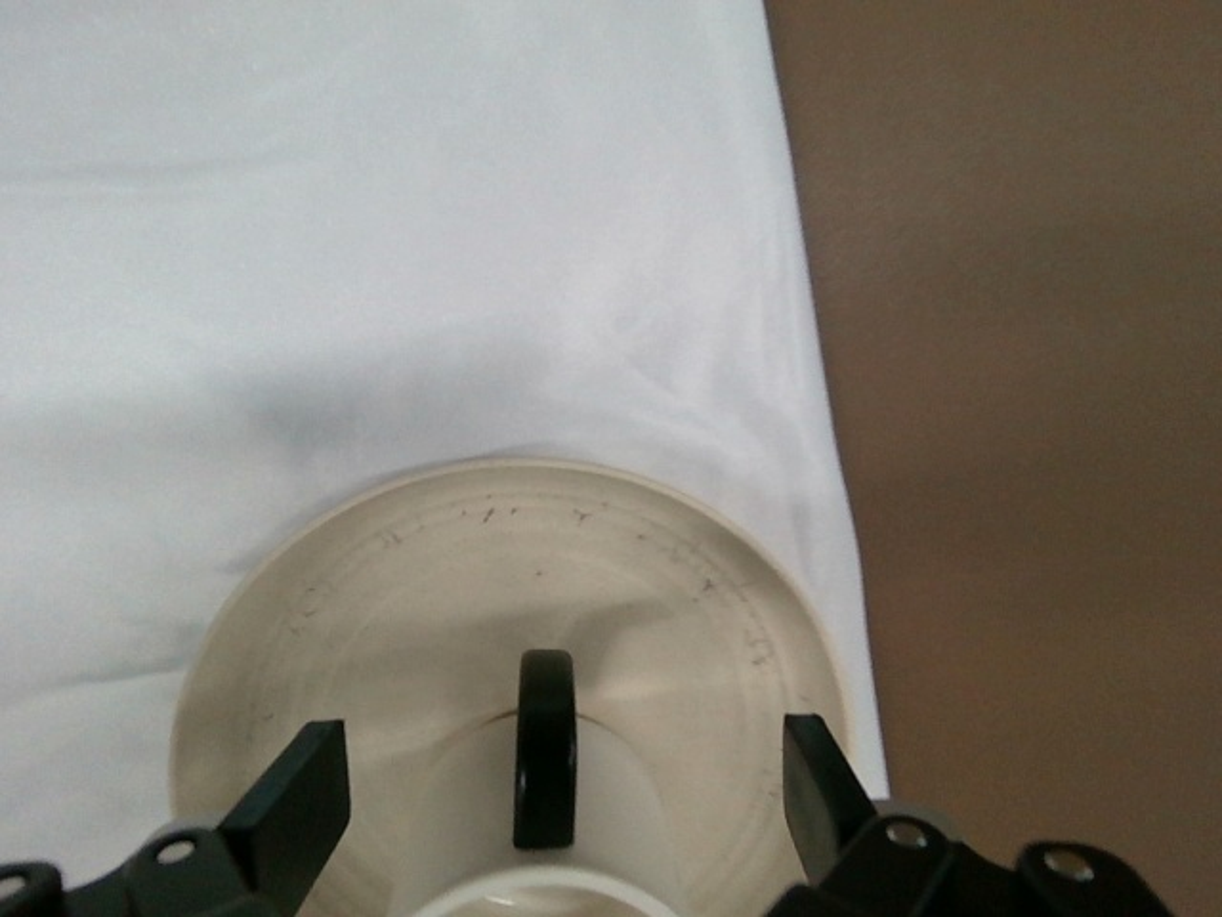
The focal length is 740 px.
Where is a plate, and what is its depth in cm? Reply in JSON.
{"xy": [392, 619], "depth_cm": 25.3}
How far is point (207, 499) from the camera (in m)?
0.245
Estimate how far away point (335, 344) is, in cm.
24.0
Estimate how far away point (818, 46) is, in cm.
24.3
